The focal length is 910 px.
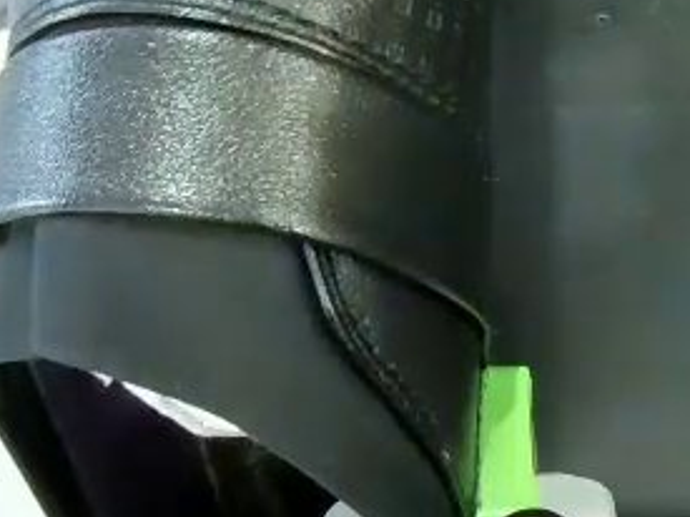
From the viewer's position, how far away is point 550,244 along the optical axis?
19.8 centimetres

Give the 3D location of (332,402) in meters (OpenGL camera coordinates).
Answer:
(-0.001, -0.015, -0.095)

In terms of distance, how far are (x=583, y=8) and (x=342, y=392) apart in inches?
4.49

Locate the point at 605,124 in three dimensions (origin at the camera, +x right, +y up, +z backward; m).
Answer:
(0.054, 0.028, -0.183)

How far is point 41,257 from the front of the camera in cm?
9.6

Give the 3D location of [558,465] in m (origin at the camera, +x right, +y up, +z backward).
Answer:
(0.051, -0.052, -0.217)

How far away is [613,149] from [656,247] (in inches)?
0.92

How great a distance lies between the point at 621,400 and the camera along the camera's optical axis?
0.670ft

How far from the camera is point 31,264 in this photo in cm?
9.6

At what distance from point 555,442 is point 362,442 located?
0.430ft

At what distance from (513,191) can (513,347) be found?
0.038 m

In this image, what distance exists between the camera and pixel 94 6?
0.324 ft

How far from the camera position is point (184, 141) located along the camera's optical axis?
0.094 meters

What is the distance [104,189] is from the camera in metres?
0.094

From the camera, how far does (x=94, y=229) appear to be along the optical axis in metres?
0.094

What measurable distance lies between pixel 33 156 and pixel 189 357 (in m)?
0.029

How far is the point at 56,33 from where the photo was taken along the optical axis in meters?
0.101
